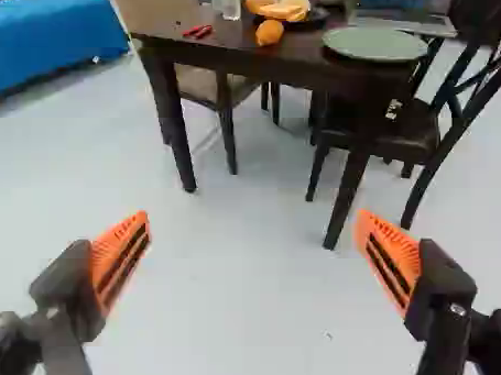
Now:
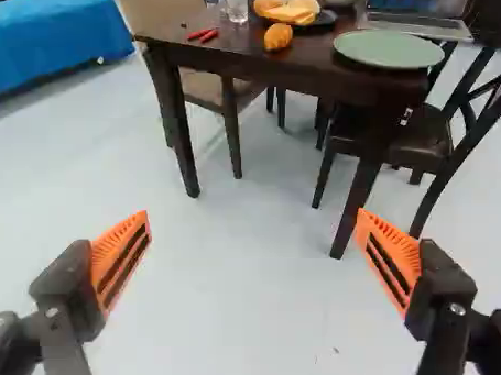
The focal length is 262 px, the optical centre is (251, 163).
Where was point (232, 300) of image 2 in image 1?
[229, 291]
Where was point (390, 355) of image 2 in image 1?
[382, 341]
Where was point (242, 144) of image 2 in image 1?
[237, 140]
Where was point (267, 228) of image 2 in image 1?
[262, 221]
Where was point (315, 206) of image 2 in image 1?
[309, 199]
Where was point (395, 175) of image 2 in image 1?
[387, 168]
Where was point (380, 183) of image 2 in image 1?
[371, 175]
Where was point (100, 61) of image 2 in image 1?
[96, 60]
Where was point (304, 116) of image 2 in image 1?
[298, 111]
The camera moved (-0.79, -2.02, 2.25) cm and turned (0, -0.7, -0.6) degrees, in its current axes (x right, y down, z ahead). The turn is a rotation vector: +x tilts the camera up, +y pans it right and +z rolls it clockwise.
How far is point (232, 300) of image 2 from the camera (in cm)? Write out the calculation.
Match in image 1: (229, 291)
Lens distortion: small
With the camera's turn undone = (229, 291) rotated by (0, 0.7, 0.6) degrees = (231, 291)
Shift in y = 291 - 300 = -9 px, too small to triangulate
Depth ≈ 85.6 cm
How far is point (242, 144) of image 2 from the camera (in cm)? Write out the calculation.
Match in image 1: (237, 140)
Lens distortion: small
With the camera's turn undone = (237, 140) rotated by (0, 0.7, 0.6) degrees = (240, 140)
Shift in y = 140 - 144 = -4 px, too small to triangulate
Depth ≈ 146.9 cm
